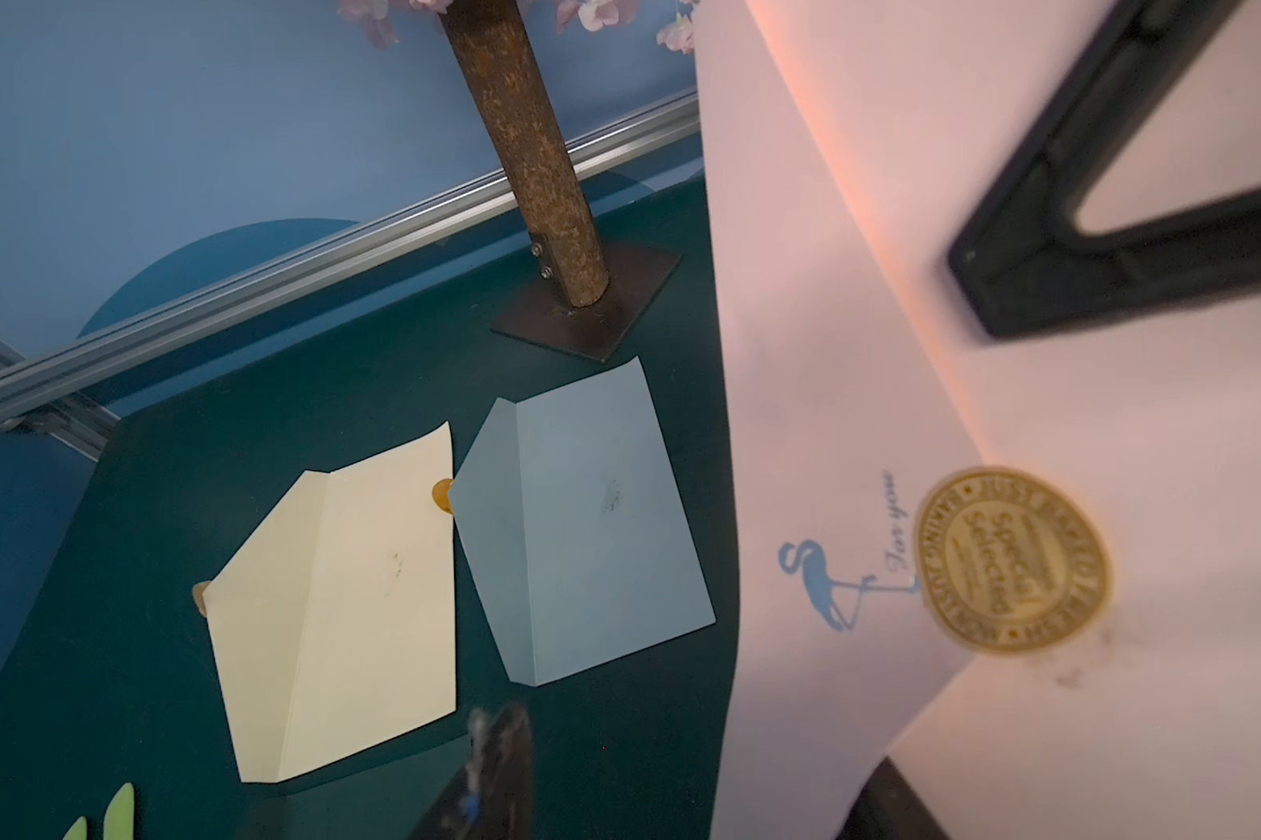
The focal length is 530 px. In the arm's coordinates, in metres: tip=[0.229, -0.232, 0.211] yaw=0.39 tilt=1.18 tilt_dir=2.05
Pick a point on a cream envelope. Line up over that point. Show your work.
Cream envelope: pixel (329, 603)
Where the gripper would land: (760, 818)
Error right in the image ~ -0.282 m
Error up in the image ~ 0.117 m
Image right, in the arm's axes = (cos(yaw), sin(yaw)) = (cos(0.39), sin(0.39)) = (0.925, 0.380)
Image up, in the arm's axes = (-sin(yaw), cos(yaw)) = (-0.380, 0.925)
Move = error right * image right + error up * image up = -0.282 * (0.925, 0.380) + 0.117 * (-0.380, 0.925) = (-0.305, 0.001) m
Target = tip + move = (0.229, -0.232) + (-0.305, 0.001) = (-0.076, -0.231) m
Distance to move = sqrt((-0.305)**2 + 0.001**2) = 0.305 m
Lined up to begin with (within 0.02 m)? 0.305 >= 0.02, so no
